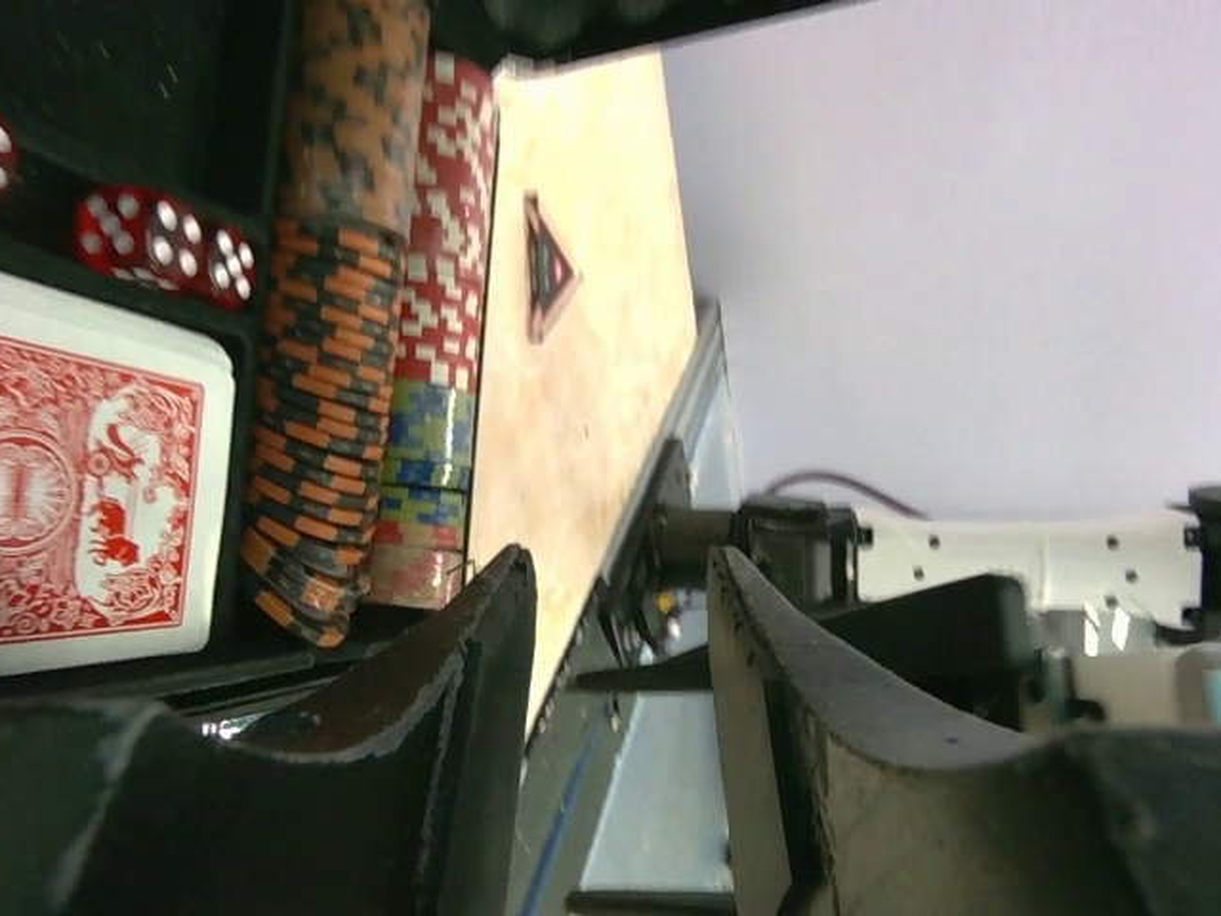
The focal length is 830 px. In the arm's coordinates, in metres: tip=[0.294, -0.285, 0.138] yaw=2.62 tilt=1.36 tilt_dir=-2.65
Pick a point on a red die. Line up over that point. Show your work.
Red die: pixel (138, 229)
Where the gripper would land: (220, 560)
Error right in the image ≈ -0.026 m
Error up in the image ≈ 0.068 m
Image right, in the arm's axes = (cos(yaw), sin(yaw)) = (cos(2.62), sin(2.62)) = (-0.867, 0.498)
Image up, in the arm's axes = (-sin(yaw), cos(yaw)) = (-0.498, -0.867)
Move = error right × image right + error up × image up = -0.026 × (-0.867, 0.498) + 0.068 × (-0.498, -0.867) = (-0.011, -0.072) m
Target = tip + move = (0.294, -0.285) + (-0.011, -0.072) = (0.283, -0.357) m
Distance to move = √((-0.011)² + (-0.072)²) = 0.073 m
Lined up already (within 0.02 m)? 0.073 ≥ 0.02, so no
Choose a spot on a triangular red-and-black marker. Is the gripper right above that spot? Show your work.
Triangular red-and-black marker: pixel (554, 275)
Where the gripper would land: (220, 560)
Error right in the image ≈ 0.231 m
Error up in the image ≈ 0.143 m
Image right, in the arm's axes = (cos(yaw), sin(yaw)) = (cos(2.62), sin(2.62)) = (-0.867, 0.498)
Image up, in the arm's axes = (-sin(yaw), cos(yaw)) = (-0.498, -0.867)
Move = error right × image right + error up × image up = 0.231 × (-0.867, 0.498) + 0.143 × (-0.498, -0.867) = (-0.271, -0.009) m
Target = tip + move = (0.294, -0.285) + (-0.271, -0.009) = (0.023, -0.294) m
Distance to move = √((-0.271)² + (-0.009)²) = 0.271 m
Lined up (within 0.02 m)? 0.271 ≥ 0.02, so no
